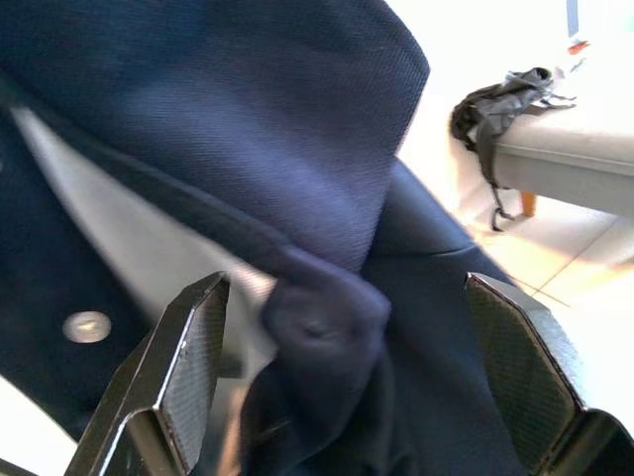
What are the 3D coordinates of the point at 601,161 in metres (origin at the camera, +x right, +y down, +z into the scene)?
(0.596, -0.147, 0.831)

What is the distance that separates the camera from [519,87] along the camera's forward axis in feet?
3.051

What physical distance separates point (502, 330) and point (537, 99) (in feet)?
3.350

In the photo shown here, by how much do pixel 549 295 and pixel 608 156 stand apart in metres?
0.328

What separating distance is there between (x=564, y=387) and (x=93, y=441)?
3.04 inches

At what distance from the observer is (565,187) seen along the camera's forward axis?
90.0cm

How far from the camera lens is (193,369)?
7.9 cm

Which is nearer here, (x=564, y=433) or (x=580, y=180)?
(x=564, y=433)

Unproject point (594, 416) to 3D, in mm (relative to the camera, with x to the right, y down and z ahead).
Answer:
(44, 29, 63)

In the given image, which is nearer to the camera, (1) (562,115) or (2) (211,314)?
(2) (211,314)

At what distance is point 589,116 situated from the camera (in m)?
0.901

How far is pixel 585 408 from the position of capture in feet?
0.209

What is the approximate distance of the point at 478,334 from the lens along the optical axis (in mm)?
105

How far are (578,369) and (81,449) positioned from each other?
0.272 feet

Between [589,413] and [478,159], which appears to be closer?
[589,413]

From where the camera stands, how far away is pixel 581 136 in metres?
0.877

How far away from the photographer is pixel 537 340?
7.7 cm
